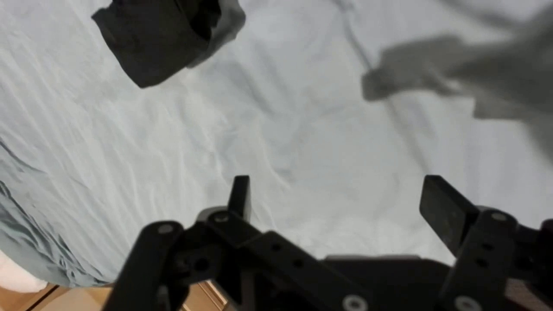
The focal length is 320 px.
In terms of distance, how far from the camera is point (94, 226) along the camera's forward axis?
0.772m

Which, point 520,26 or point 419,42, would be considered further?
point 419,42

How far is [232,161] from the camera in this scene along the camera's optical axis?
1.292 feet

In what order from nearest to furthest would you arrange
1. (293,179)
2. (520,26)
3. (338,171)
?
(520,26), (338,171), (293,179)

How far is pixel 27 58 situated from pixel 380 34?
21.59 inches

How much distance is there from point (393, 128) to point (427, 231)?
0.365 ft

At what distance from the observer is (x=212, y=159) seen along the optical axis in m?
0.411

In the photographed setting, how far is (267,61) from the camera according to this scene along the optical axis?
297 millimetres

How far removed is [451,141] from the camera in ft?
0.833

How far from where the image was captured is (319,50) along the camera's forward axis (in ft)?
0.879

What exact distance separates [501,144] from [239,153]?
0.257 meters

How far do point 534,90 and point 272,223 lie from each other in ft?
0.982

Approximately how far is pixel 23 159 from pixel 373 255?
833 millimetres

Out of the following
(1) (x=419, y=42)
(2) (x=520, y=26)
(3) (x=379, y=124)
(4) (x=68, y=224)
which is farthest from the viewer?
(4) (x=68, y=224)

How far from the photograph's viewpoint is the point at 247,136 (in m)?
0.360

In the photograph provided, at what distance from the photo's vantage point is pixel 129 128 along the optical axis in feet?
1.540

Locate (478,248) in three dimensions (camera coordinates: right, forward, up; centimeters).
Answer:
(5.8, 9.2, -2.6)

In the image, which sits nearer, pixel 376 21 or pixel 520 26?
pixel 520 26

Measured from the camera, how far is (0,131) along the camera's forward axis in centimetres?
73.0

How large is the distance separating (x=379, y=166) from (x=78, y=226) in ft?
2.744

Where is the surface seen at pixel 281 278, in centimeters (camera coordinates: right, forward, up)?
(0.1, 8.0, -3.1)

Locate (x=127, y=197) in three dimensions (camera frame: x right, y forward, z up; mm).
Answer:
(-282, 592, -76)

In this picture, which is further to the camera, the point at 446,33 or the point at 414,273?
the point at 446,33
